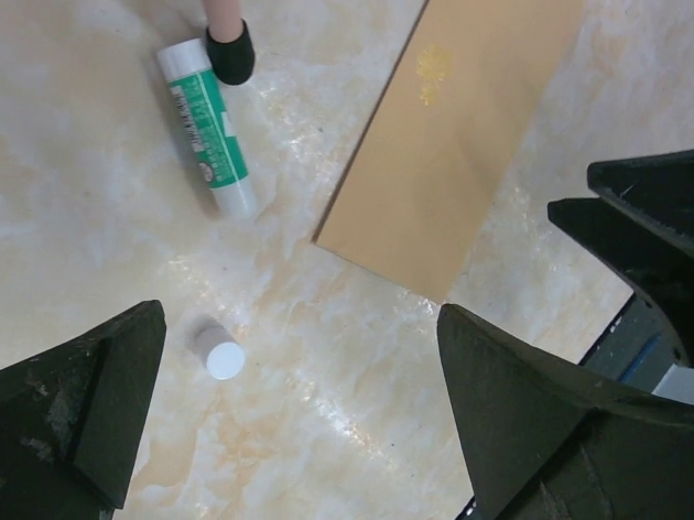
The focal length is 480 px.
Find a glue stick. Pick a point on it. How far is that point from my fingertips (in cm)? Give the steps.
Where the fingertips would meet: at (297, 317), depth ≈ 14.9 cm
Glue stick: at (184, 57), depth ≈ 18.9 cm
Forward = object depth − fingertip depth = 18.9 − 14.9 = 4.0 cm
Right of the fingertips ≈ -4.5 cm
Down from the fingertips ≈ -9.8 cm
Straight-line distance = √(forward² + right² + down²) = √(4.0² + (-4.5)² + (-9.8)²) = 11.5 cm
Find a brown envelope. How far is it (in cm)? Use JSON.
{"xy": [492, 38], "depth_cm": 28.0}
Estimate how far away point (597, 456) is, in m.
0.068
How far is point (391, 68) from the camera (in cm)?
25.4
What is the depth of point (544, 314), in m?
0.370
